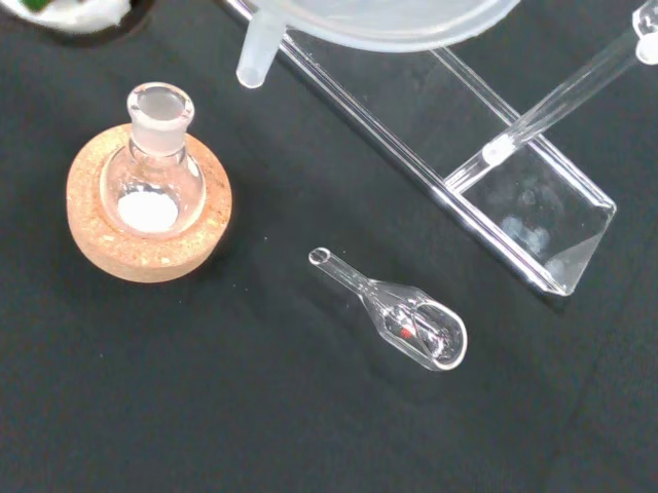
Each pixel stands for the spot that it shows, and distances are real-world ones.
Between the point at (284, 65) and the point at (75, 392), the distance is 23.3 cm.
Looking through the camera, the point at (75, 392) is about 30.0 cm away.
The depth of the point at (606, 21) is 54.6 cm.
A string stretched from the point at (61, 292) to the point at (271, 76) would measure 18.4 cm.
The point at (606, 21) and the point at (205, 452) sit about 48.2 cm from each other.
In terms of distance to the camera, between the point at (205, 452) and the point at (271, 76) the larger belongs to the point at (271, 76).
